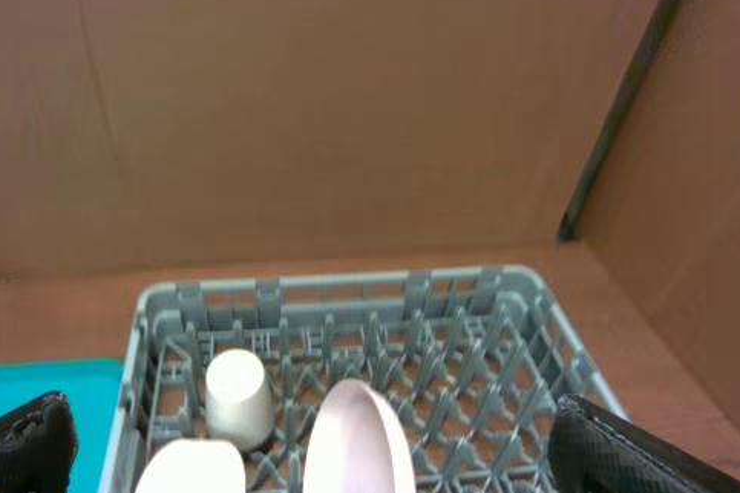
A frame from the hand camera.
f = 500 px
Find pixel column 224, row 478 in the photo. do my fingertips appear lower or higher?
The fingertips are higher in the photo.
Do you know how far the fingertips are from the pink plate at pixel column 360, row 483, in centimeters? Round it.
It measures 38 centimeters.
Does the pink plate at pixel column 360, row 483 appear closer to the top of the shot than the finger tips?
No.
